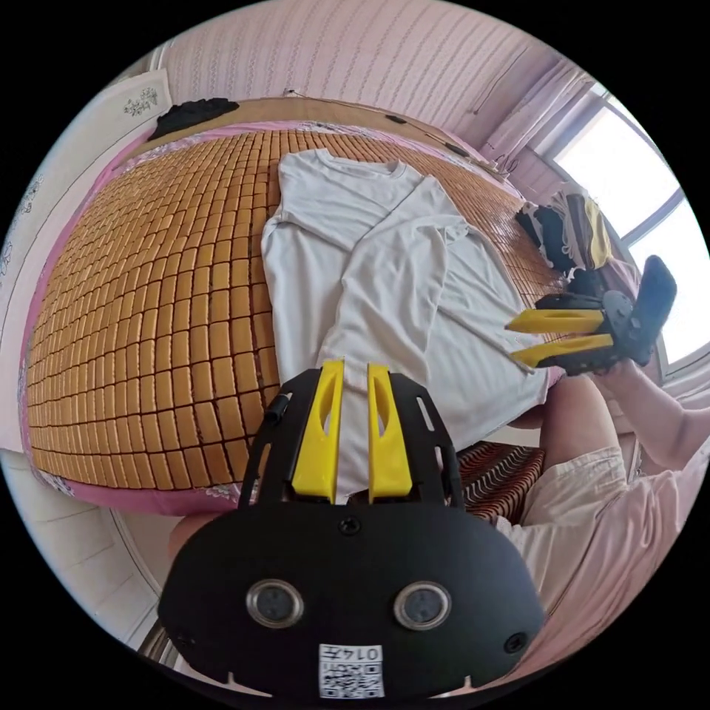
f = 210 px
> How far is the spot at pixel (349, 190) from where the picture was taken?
The spot at pixel (349, 190) sits about 32.9 centimeters away.
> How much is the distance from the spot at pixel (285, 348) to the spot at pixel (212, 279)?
~14.5 centimeters
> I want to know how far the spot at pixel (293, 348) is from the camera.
Roughly 21.8 centimeters.
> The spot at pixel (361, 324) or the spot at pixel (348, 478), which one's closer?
The spot at pixel (348, 478) is nearer the lens.
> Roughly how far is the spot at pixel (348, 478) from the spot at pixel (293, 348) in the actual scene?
About 14.9 centimeters, straight-line.
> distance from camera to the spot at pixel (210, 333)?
It's about 20.4 centimeters away.
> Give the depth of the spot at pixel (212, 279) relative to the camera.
Around 21.9 centimeters.
